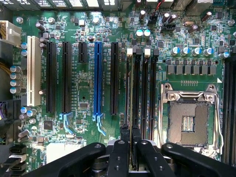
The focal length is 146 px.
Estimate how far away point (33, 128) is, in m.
0.192
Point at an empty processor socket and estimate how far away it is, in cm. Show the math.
Location: (188, 122)
Edges: (168, 122), (206, 124)
Span in the image = √((206 - 168)² + (124 - 122)²) = 38 px
Real span ≈ 4.9 cm
Depth = focal length × real span / span in the image = 146 × 4.9 / 38 = 18.8 cm
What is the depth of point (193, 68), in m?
0.180
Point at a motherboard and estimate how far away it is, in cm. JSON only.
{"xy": [85, 92], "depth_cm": 18.9}
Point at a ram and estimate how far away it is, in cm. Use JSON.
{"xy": [128, 92], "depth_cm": 18.7}
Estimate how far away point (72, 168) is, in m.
0.081
